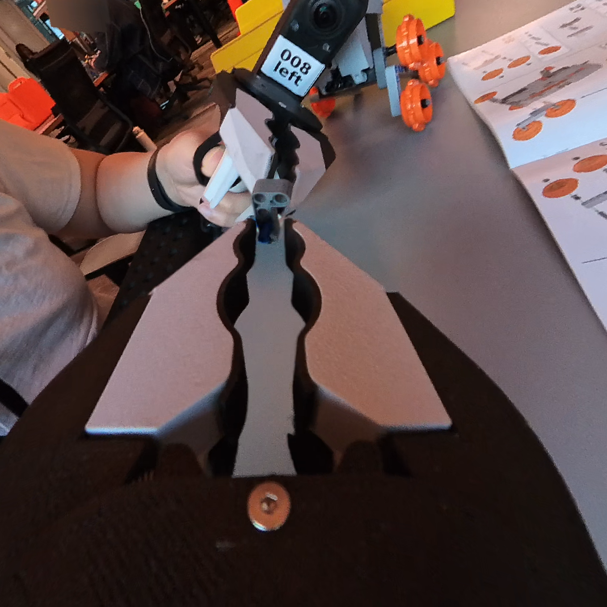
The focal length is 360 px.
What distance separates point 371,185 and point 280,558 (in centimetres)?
27.3

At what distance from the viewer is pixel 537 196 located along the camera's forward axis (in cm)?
20.3

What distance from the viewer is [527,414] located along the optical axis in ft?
0.53

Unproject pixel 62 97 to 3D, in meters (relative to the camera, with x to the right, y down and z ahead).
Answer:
(-1.466, -1.256, 1.904)

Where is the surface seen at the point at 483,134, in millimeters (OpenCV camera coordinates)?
(129, -126, 258)

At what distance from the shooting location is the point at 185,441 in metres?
0.07

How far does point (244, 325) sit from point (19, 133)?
326mm

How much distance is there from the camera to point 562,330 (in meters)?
0.17

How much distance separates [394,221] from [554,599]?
224mm

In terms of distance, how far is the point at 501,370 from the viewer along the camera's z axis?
173 millimetres

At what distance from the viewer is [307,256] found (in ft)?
0.36

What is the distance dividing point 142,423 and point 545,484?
0.07 m

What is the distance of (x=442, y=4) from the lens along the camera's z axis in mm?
367

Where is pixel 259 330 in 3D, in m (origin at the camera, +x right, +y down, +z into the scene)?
(-0.032, 0.015, 0.252)

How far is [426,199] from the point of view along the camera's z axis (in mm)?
249

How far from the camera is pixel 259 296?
27.1cm
